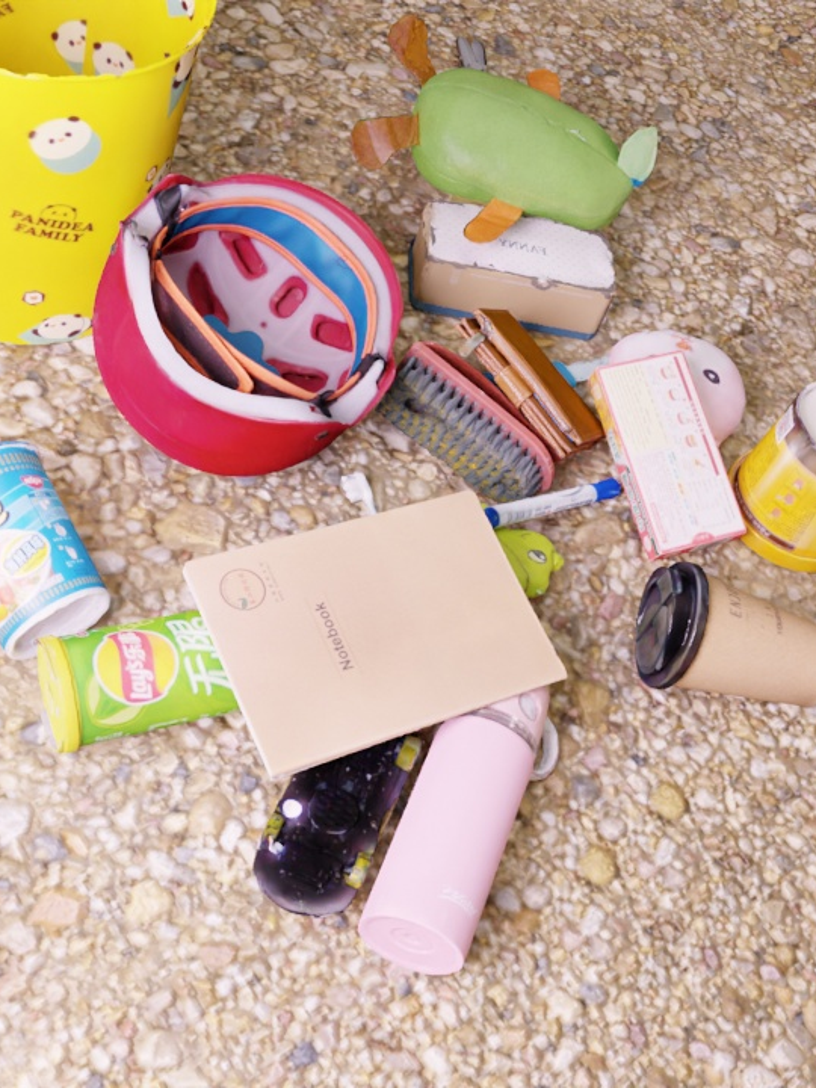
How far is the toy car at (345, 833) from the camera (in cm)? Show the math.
Edges: (395, 738), (313, 916)
True size across the view ≈ 12.0 cm
Size in the image = √((395 − 313)² + (916 − 738)²) = 196 px
Focal length ≈ 1390 px
Distance = focal length × true size / size in the image = 1390 × 12.0 / 196 = 85.1 cm
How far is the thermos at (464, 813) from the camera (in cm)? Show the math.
Edges: (517, 695), (416, 972)
True size across the view ≈ 18.3 cm
Size in the image = √((517 − 416)² + (972 − 695)²) = 295 px
Distance = focal length × true size / size in the image = 1390 × 18.3 / 295 = 86.2 cm
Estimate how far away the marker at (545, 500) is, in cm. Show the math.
Edges: (487, 519), (621, 487)
True size across the view ≈ 10.2 cm
Size in the image = √((621 − 487)² + (519 − 487)²) = 138 px
Distance = focal length × true size / size in the image = 1390 × 10.2 / 138 = 102.7 cm
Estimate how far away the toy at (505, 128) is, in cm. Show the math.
Edges: (389, 44), (656, 157)
True size across the view ≈ 24.2 cm
Size in the image = √((656 − 389)² + (157 − 44)²) = 290 px
Distance = focal length × true size / size in the image = 1390 × 24.2 / 290 = 116.0 cm
